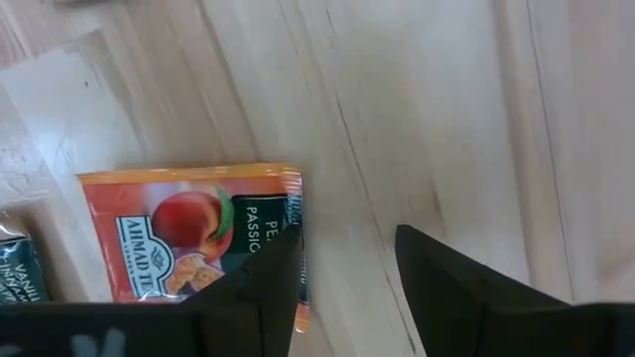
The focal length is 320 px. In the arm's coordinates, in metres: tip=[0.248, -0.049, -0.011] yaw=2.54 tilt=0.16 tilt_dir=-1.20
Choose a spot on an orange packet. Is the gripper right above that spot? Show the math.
Orange packet: pixel (184, 219)
Spot straight below the gripper: (350, 232)
Gap right in the picture ≈ -0.057 m
Gap up in the picture ≈ 0.005 m
Picture right, in the arm's axes = (cos(yaw), sin(yaw)) = (cos(2.54), sin(2.54)) = (-0.824, 0.566)
Picture up, in the arm's axes = (-sin(yaw), cos(yaw)) = (-0.566, -0.824)
Move = gap right * picture right + gap up * picture up = -0.057 * (-0.824, 0.566) + 0.005 * (-0.566, -0.824) = (0.044, -0.036) m
Target = tip + move = (0.248, -0.049) + (0.044, -0.036) = (0.292, -0.085) m
Length of the move = sqrt(0.044^2 + (-0.036)^2) = 0.057 m
Lined up (within 0.02 m)? 0.057 >= 0.02, so no
